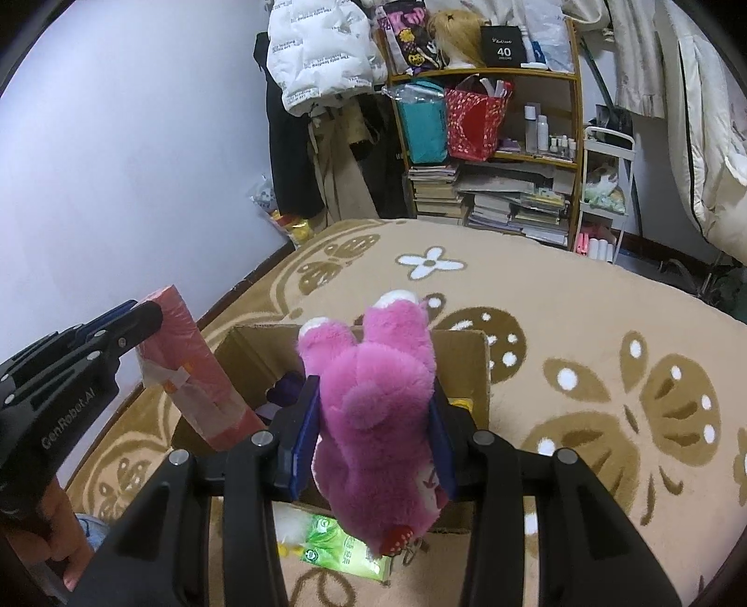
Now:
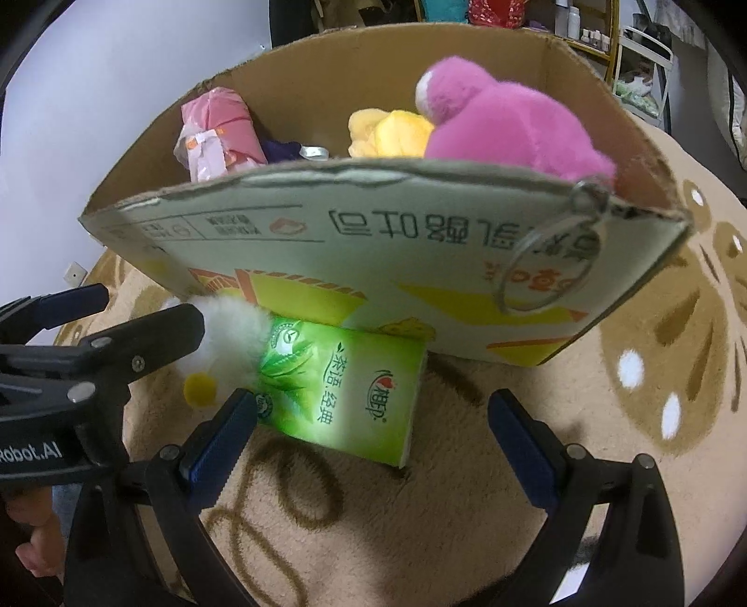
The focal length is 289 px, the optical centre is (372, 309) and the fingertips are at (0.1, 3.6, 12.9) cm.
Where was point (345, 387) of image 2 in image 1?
[355, 549]
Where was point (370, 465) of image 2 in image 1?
[369, 580]
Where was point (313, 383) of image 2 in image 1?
[339, 546]
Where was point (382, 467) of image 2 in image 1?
[375, 581]
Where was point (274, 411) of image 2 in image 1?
[319, 558]
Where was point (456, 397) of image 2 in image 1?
[414, 548]
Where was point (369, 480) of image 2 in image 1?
[369, 587]
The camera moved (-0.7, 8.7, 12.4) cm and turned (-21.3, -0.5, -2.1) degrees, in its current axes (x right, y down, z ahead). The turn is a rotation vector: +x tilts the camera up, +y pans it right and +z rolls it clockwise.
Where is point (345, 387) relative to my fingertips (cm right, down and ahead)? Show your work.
Match in image 1: (355, 549)
Lens distortion: too large to triangulate
Depth by eye: about 11.2 cm
Right of the camera = (x - centre x) * depth / focal length = (345 - 372) * 11.2 / 289 = -1.0 cm
Down from the camera = (y - centre y) * depth / focal length = (387 - 309) * 11.2 / 289 = 3.0 cm
Offset = (right, down, depth) - fingertips = (-1.0, 3.0, 11.2) - (0.1, 3.6, 12.9) = (-1.1, -0.6, -1.7) cm
If I closed now, would that point be between the fingertips? yes
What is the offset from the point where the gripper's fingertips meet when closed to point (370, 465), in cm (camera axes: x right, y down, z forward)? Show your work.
Match in image 1: (369, 580)
Lens distortion: too large to triangulate
Depth by eye: about 12.4 cm
Right of the camera: about -0.1 cm
Down from the camera: about 7.4 cm
Offset = (right, down, depth) - fingertips = (-0.1, 7.4, 12.4) - (0.1, 3.6, 12.9) = (-0.2, 3.8, -0.5) cm
If I closed now, would that point be between the fingertips? no
